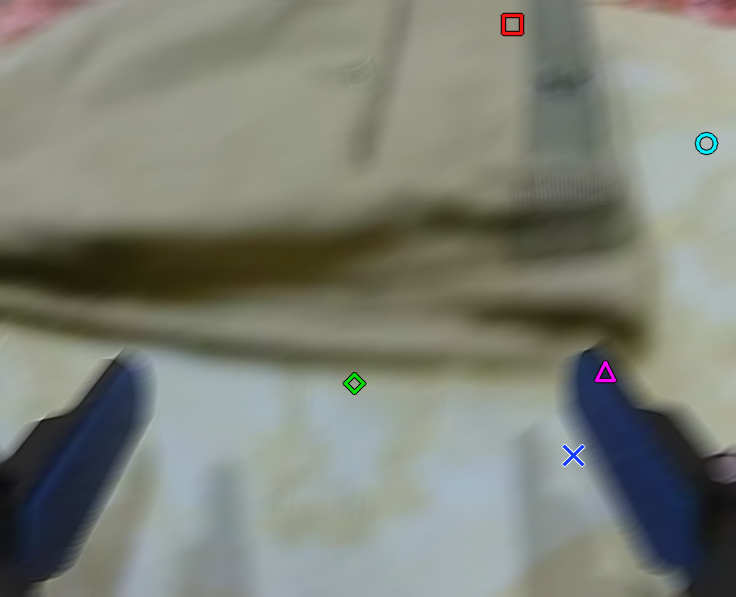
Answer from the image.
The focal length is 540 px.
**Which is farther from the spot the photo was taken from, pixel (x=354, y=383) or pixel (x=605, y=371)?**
Pixel (x=354, y=383).

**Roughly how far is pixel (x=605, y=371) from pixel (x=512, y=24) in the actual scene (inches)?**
~7.7 in.

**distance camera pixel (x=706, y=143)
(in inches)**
~7.1 in.

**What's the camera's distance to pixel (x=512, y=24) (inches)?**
~8.9 in.

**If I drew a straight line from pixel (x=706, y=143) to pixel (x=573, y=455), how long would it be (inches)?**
~5.7 in.

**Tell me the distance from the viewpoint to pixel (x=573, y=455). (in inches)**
~4.8 in.

